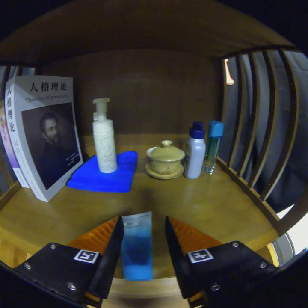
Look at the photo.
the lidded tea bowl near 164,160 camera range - 269 millimetres.
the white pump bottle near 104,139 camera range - 266 millimetres.
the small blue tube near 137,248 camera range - 140 millimetres.
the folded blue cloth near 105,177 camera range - 264 millimetres.
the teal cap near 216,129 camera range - 282 millimetres.
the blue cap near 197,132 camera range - 264 millimetres.
